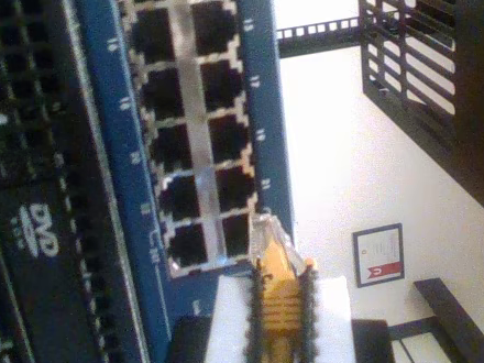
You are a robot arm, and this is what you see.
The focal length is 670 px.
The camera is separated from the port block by 0.16 m.
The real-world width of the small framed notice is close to 0.31 m.
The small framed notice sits 4.03 m from the camera.
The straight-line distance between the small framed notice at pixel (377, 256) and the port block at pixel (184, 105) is 3.97 m.
